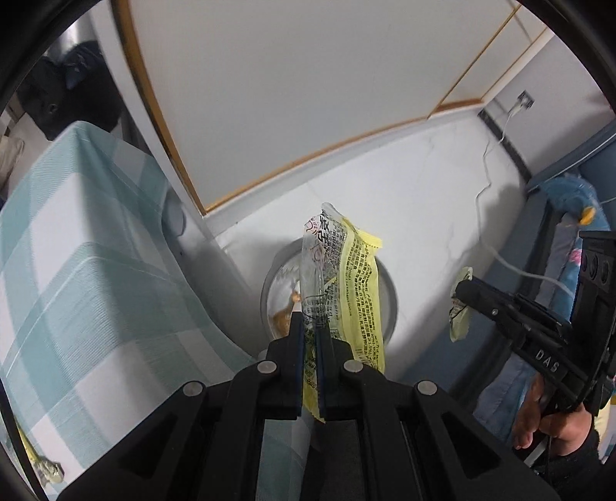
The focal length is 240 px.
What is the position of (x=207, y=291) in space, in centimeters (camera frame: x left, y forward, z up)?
(22.7, 50.9, -6.4)

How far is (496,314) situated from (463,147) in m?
1.039

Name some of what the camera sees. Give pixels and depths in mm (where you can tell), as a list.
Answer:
- round grey waste bin (387, 305): 337 mm
- crinkly yellow-and-clear plastic wrapper (347, 293)

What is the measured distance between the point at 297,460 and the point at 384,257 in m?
0.521

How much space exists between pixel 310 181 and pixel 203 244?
0.320 m

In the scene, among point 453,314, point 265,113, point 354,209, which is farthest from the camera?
point 354,209

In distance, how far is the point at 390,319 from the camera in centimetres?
32.5

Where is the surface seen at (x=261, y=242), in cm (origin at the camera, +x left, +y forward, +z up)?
(10.6, 55.4, 4.8)

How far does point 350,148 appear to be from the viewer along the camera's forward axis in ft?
1.851

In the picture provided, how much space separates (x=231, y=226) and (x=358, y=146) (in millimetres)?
390

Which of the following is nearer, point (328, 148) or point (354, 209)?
point (328, 148)

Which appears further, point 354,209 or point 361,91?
point 354,209

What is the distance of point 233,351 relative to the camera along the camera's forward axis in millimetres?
278

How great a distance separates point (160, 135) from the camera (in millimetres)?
199

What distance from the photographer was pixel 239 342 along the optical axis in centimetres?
49.7

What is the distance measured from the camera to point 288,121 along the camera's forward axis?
332 mm

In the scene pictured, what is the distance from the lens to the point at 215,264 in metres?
0.525

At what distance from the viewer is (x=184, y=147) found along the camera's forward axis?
0.246m
